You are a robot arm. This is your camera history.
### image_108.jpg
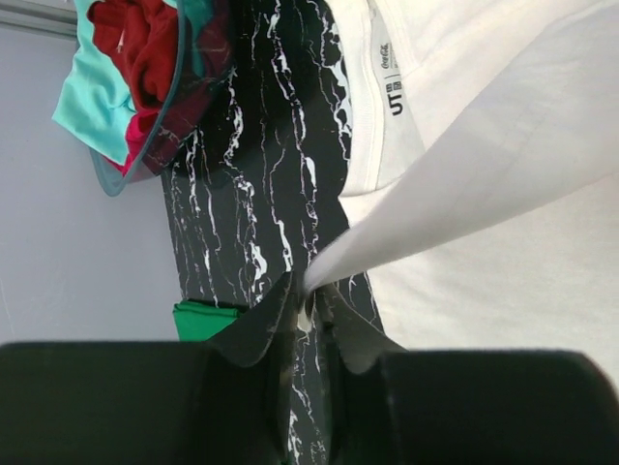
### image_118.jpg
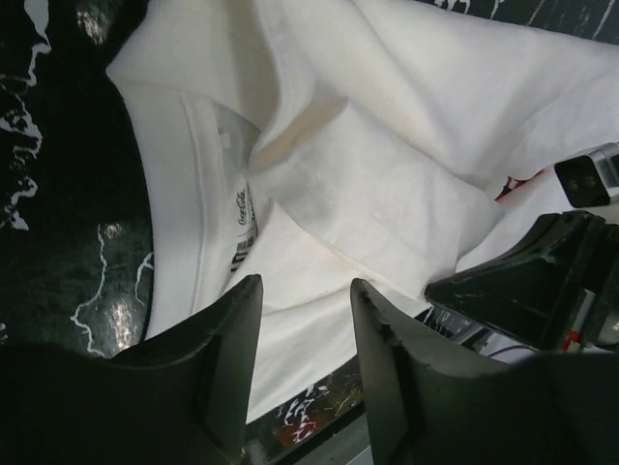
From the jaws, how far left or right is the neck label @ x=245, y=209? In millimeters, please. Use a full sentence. The lateral move that lines the hand up with the neck label @ x=245, y=209 is 28 millimeters left.
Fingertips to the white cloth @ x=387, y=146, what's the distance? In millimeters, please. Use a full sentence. The gap from the gripper tips to the white cloth @ x=387, y=146 is around 85 millimeters.
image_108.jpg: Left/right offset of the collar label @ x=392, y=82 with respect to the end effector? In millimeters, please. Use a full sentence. The side-to-side move that centers the gripper on the collar label @ x=392, y=82 is 54 millimeters right.
